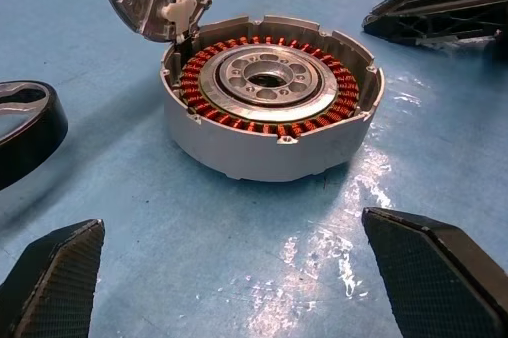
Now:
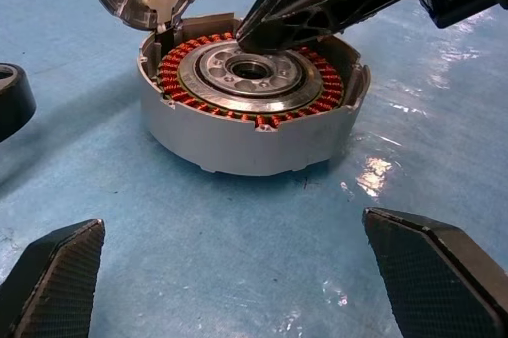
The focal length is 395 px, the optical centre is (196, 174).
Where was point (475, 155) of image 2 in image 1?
[487, 147]
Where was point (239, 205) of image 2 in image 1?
[263, 208]
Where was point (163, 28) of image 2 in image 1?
[182, 38]
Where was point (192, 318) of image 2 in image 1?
[228, 318]
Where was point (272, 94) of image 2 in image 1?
[291, 102]
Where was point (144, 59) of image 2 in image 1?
[166, 72]
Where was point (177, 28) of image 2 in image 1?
[195, 36]
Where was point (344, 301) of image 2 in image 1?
[365, 296]
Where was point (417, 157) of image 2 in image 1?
[430, 152]
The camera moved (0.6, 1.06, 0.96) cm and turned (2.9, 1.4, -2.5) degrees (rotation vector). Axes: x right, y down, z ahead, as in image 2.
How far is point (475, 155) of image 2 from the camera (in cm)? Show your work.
Match in image 1: (487, 147)
Lens distortion: too large to triangulate
Estimated depth ~ 17.3 cm
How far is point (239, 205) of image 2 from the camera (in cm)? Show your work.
Match in image 1: (263, 208)
Lens distortion: small
Corrected for the turn = (263, 208) rotated by (-2.9, -1.4, 2.5) degrees = (251, 231)
Parallax in y = 231 - 205 = 26 px
Pixels from centre = 231 - 174 = 57 px
Depth = (focal length * move down - pixels from centre * move ahead) / parallax = (395 * 1.06 - 57 * 0.96) / 26 = (418.7 - 54.72) / 26 = 363.98 / 26 = 14.0 cm
